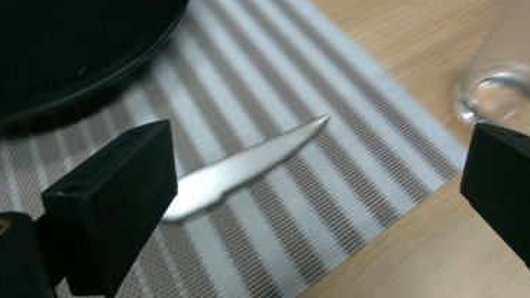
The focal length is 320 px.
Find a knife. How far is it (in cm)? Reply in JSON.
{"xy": [203, 188], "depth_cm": 15.5}
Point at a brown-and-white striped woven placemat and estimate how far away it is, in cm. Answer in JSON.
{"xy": [258, 68], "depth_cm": 20.5}
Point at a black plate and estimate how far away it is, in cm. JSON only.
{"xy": [83, 7], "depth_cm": 22.0}
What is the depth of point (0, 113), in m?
0.15
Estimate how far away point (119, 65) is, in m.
0.17
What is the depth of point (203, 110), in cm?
18.5
